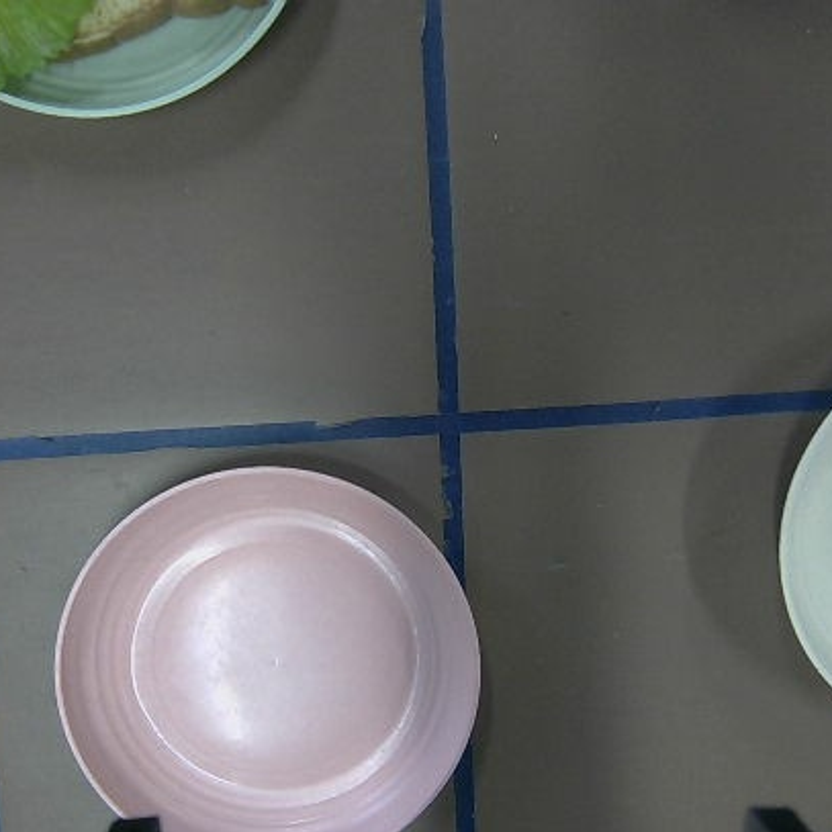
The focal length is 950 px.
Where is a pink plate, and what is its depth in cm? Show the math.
Pixel: (266, 667)
Edges: (98, 547), (438, 789)
Span in pixels = √((438 − 98)² + (789 − 547)²) = 417 px
Real span ≈ 20.3 cm
Distance = focal length × real span ÷ span in pixels = 950 × 20.3 ÷ 417 = 46.2 cm
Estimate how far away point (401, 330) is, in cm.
45.5
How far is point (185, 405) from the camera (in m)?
0.458
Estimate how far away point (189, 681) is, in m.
0.474
